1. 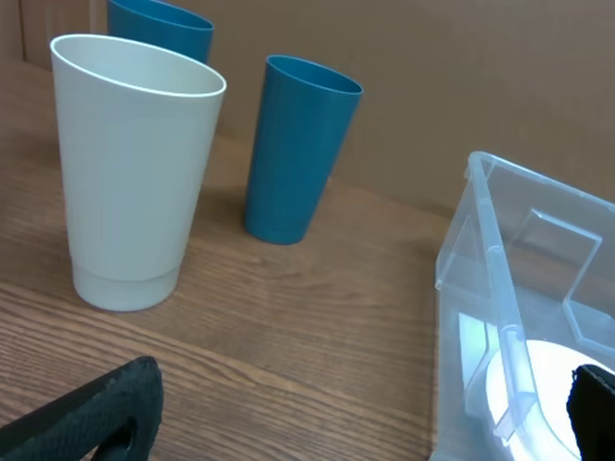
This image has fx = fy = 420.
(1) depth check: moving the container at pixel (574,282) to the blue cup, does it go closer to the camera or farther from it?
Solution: closer
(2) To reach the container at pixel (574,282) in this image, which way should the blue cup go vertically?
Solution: down
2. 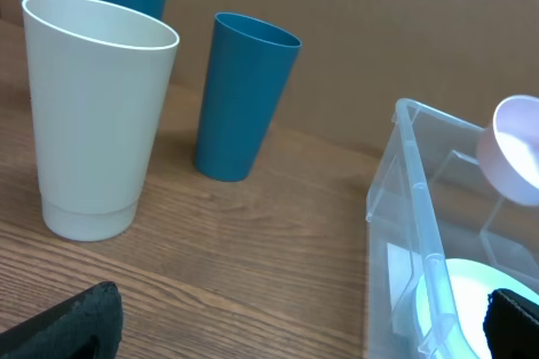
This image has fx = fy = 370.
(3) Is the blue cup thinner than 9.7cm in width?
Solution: Yes.
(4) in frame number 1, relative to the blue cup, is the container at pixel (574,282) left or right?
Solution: right
